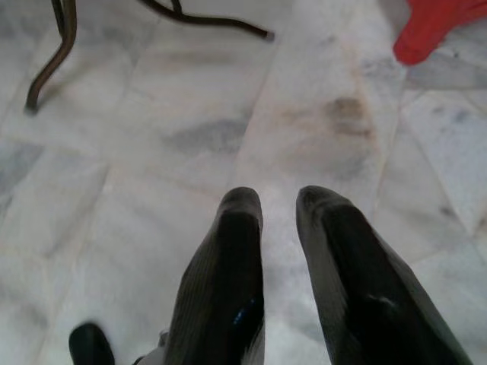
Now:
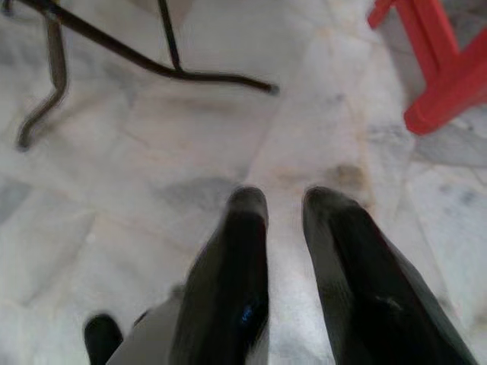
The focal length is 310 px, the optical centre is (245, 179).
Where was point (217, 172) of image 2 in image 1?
[222, 115]
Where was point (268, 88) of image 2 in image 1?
[265, 34]
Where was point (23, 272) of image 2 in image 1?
[43, 227]
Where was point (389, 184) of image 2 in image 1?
[386, 111]
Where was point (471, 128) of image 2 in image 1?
[456, 54]
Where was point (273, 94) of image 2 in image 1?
[269, 41]
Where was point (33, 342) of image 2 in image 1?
[60, 289]
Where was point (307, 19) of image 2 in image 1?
out of view
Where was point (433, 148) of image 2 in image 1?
[423, 76]
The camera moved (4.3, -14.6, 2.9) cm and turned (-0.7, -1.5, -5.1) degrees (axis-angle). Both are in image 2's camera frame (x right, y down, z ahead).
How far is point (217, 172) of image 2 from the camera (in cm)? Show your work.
Match in image 1: (222, 115)
Lens distortion: small
Without the rotation = (222, 115) rotated by (0.7, 1.5, 5.1) degrees = (236, 110)
Shift in y = 110 - 172 = -62 px
Pixels from centre = 110 - 179 = -69 px
Depth = (focal length · move down - pixels from centre · move ahead) / shift = (310 · (-14.6) - (-69) · 2.9) / (-62) = (-4526 - (-200.1)) / (-62) = -4325.9 / (-62) = 69.8 cm
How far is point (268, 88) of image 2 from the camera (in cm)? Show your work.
Match in image 1: (265, 34)
Lens distortion: small
Without the rotation = (265, 34) rotated by (0.7, 1.5, 5.1) degrees = (286, 32)
Shift in y = 32 - 88 = -56 px
Pixels from centre = 32 - 179 = -147 px
Depth = (focal length · move down - pixels from centre · move ahead) / shift = (310 · (-14.6) - (-147) · 2.9) / (-56) = (-4526 - (-426.3)) / (-56) = -4099.7 / (-56) = 73.2 cm
